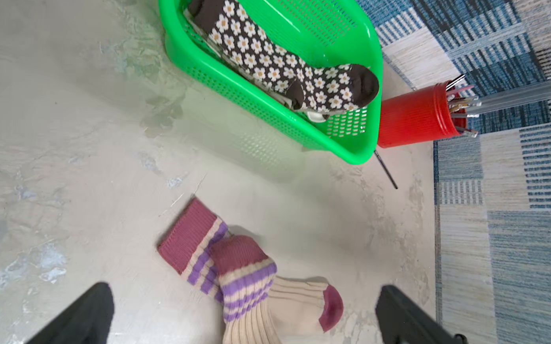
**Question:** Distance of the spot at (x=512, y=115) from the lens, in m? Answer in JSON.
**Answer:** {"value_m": 0.790}

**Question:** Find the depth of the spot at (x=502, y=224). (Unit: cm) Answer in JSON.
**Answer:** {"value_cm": 74.4}

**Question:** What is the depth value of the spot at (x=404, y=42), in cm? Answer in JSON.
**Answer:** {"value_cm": 67.2}

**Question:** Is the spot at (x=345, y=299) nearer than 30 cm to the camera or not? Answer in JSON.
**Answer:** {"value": false}

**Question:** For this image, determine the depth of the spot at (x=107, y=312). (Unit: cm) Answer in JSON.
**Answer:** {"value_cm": 9.1}

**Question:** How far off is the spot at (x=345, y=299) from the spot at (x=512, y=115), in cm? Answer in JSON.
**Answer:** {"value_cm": 71.2}

